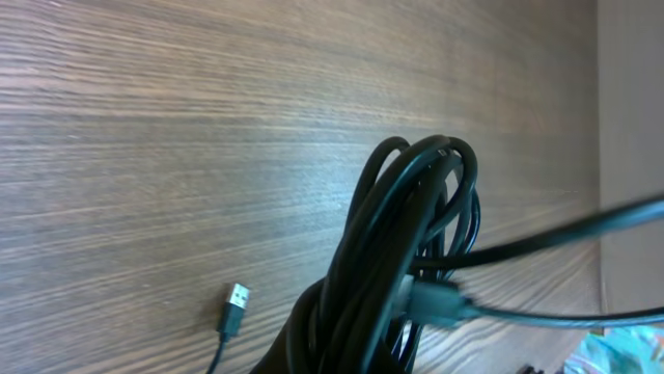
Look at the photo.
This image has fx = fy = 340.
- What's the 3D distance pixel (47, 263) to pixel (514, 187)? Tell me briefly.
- Measured in 3D, the distance from pixel (47, 263) to pixel (514, 187) is 48.2 centimetres.
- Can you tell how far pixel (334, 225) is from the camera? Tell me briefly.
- From the lens, pixel (334, 225) is about 25.7 centimetres away.
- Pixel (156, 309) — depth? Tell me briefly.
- Pixel (156, 309) has a depth from the camera of 18.0 centimetres.
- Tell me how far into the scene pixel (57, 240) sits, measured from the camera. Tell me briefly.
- Pixel (57, 240) sits 15.4 centimetres from the camera.
